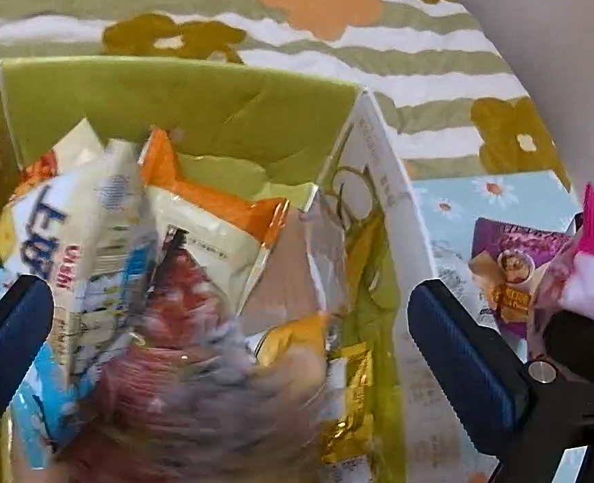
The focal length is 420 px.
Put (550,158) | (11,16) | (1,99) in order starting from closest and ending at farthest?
1. (1,99)
2. (11,16)
3. (550,158)

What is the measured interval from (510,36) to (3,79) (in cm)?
126.3

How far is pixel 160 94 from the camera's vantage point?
25.0 centimetres

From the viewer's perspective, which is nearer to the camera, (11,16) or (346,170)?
(346,170)

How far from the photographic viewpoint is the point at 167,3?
0.687m

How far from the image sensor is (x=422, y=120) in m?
0.761

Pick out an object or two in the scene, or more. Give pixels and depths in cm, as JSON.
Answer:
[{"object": "purple snack packet", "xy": [514, 269], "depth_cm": 32.8}]

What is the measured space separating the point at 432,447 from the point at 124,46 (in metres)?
0.707

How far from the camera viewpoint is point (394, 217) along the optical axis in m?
0.257

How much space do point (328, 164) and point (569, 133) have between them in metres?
0.937

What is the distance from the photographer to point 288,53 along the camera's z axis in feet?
2.300

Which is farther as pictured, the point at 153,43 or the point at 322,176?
the point at 153,43

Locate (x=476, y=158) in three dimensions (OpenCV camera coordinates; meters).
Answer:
(0.353, -0.146, 0.757)

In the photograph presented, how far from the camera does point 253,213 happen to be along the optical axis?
28.5 cm

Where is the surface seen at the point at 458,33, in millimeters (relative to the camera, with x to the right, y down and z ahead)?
(421, -488, 903)

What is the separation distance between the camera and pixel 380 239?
0.886ft

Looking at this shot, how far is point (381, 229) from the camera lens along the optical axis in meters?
0.268

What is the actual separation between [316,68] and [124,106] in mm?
528
